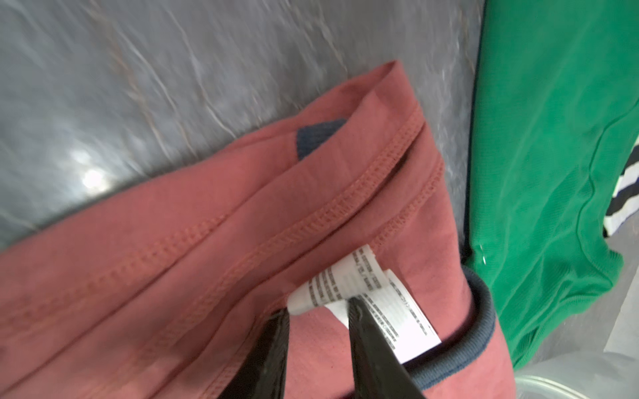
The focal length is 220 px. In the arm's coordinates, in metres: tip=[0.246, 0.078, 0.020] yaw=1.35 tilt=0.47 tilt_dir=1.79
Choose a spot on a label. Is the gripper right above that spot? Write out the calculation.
Label: at (362, 288)
Where the gripper would land: (312, 308)
Error right in the picture ≈ 0.012 m
Error up in the picture ≈ 0.019 m
Picture right, in the arm's axes = (cos(yaw), sin(yaw)) = (cos(1.35), sin(1.35)) = (0.219, 0.976)
Picture up, in the arm's axes = (-sin(yaw), cos(yaw)) = (-0.976, 0.219)
Move = error right × picture right + error up × picture up = 0.012 × (0.219, 0.976) + 0.019 × (-0.976, 0.219) = (-0.016, 0.016) m
Goal = tip + move = (0.246, 0.078) + (-0.016, 0.016) = (0.230, 0.094) m
Length of the move = √((-0.016)² + 0.016²) = 0.023 m
Lined up (within 0.02 m)? 0.023 ≥ 0.02, so no
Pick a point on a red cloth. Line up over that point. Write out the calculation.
Red cloth: at (173, 242)
Where the gripper would land: (312, 308)
Error right in the picture ≈ -0.047 m
Error up in the picture ≈ 0.042 m
Picture right, in the arm's axes = (cos(yaw), sin(yaw)) = (cos(1.35), sin(1.35)) = (0.219, 0.976)
Picture up, in the arm's axes = (-sin(yaw), cos(yaw)) = (-0.976, 0.219)
Move = error right × picture right + error up × picture up = -0.047 × (0.219, 0.976) + 0.042 × (-0.976, 0.219) = (-0.051, -0.037) m
Goal = tip + move = (0.246, 0.078) + (-0.051, -0.037) = (0.195, 0.041) m
Length of the move = √((-0.051)² + (-0.037)²) = 0.063 m
Lined up to begin with (within 0.02 m)? 0.063 ≥ 0.02, so no
